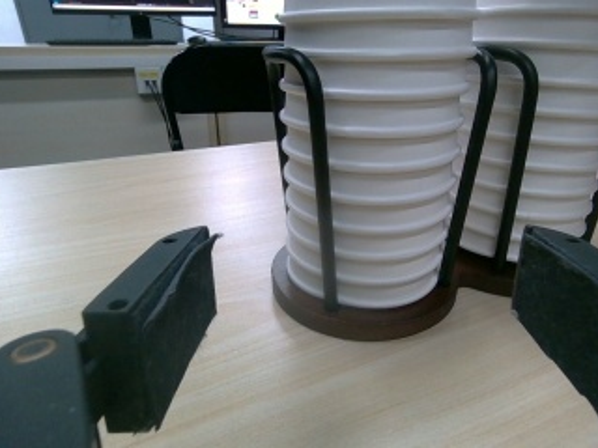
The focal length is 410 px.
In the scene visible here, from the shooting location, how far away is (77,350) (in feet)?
0.215

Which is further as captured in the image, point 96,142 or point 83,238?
point 96,142

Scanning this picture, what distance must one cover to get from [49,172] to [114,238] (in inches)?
7.67

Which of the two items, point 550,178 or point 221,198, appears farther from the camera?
point 221,198

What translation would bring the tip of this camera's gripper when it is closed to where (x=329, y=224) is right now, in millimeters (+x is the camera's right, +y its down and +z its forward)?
(-3, -7, 68)

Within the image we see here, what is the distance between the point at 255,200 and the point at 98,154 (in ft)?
4.239

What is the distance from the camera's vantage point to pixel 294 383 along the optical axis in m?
0.173

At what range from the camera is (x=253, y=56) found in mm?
957

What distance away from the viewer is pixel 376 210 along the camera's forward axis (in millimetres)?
176

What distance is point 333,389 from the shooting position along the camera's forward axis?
0.169m

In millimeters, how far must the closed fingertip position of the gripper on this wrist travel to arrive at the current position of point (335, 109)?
73

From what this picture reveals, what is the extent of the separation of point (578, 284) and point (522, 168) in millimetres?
144

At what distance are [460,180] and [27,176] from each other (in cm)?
42.4

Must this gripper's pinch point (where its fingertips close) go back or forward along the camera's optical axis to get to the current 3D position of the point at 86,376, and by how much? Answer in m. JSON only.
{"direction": "back", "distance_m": 0.051}

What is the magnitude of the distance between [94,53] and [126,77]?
0.362 feet

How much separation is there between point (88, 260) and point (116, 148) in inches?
52.22

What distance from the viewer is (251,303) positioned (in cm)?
22.5

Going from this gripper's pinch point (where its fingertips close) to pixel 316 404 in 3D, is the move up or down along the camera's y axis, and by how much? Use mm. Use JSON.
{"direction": "down", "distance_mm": 65}

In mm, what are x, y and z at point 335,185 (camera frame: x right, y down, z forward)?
(16, -17, 176)

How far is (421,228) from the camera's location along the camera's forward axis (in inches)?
7.24

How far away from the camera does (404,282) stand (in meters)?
0.194

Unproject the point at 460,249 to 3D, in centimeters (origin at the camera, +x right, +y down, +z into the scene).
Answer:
(9.9, 1.5, 24.2)

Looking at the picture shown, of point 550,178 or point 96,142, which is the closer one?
point 550,178

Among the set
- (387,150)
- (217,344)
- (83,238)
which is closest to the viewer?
(387,150)

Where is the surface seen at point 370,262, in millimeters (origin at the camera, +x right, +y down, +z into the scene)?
(34, 18, 188)

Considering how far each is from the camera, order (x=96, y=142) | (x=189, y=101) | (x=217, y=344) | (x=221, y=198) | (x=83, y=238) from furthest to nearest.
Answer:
(x=96, y=142) → (x=189, y=101) → (x=221, y=198) → (x=83, y=238) → (x=217, y=344)

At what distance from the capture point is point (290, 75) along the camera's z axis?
0.173m
